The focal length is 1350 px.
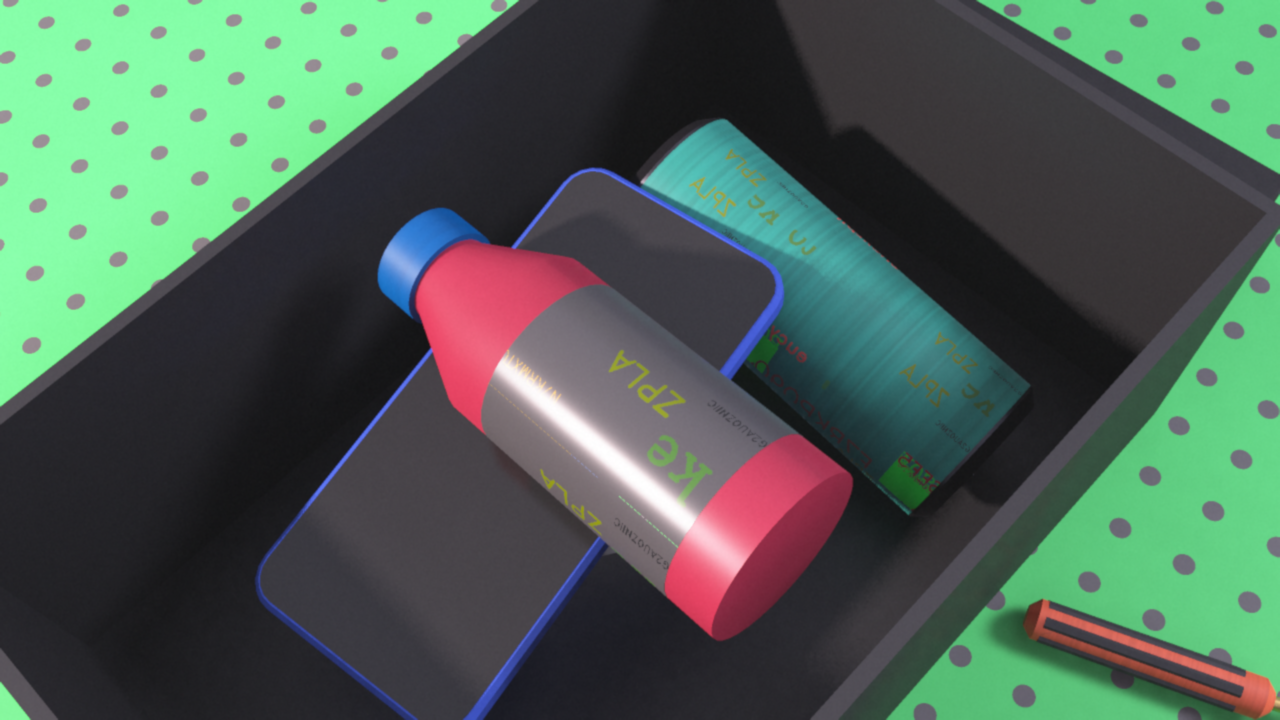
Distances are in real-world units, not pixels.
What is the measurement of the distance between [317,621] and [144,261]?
196 mm

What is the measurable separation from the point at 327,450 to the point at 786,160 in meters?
0.197

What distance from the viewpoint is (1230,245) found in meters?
0.362

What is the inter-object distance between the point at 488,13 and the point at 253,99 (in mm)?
100

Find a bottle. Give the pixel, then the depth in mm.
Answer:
(619, 420), 316 mm

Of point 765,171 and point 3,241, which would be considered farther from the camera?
point 3,241

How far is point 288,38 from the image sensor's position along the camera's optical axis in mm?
544

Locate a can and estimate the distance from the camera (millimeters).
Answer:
[847, 326], 390 millimeters

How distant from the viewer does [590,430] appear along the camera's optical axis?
1.045 feet

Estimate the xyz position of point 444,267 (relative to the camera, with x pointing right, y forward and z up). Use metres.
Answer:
(-0.052, 0.355, 0.024)

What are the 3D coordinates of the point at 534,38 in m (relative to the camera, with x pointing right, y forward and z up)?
(-0.031, 0.399, 0.095)

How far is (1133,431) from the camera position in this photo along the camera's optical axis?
1.393ft

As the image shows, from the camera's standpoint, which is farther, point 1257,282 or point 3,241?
point 3,241

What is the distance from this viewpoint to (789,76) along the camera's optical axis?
18.27 inches

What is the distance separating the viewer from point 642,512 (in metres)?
0.312

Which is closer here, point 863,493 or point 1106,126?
point 1106,126

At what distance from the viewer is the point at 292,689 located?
0.417 m

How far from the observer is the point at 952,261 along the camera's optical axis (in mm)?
468

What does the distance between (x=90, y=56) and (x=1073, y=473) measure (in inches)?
16.40
